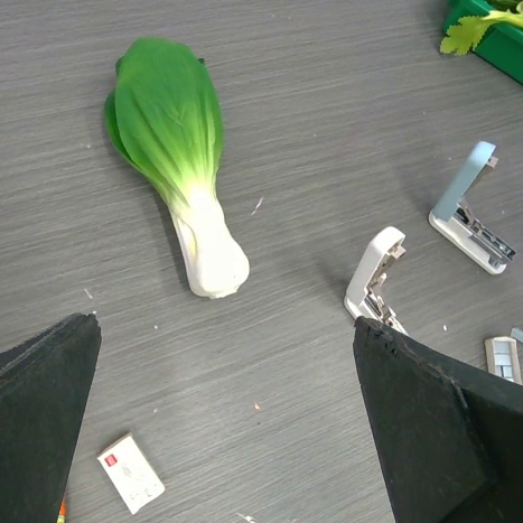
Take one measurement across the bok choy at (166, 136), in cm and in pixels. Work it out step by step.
Real size ≈ 23.2 cm
Endpoints: (147, 38), (198, 295)
Size in pixels = √((198 - 147)² + (295 - 38)²) = 262 px
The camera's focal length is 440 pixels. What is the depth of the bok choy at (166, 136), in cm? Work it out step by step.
Depth = focal length · real size / size in pixels = 440 · 23.2 / 262 = 39.0 cm
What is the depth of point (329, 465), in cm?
40.8
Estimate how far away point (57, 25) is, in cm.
44.7
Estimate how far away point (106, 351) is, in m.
0.39
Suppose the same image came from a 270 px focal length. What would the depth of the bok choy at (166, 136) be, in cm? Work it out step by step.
Depth = focal length · real size / size in pixels = 270 · 23.2 / 262 = 23.9 cm
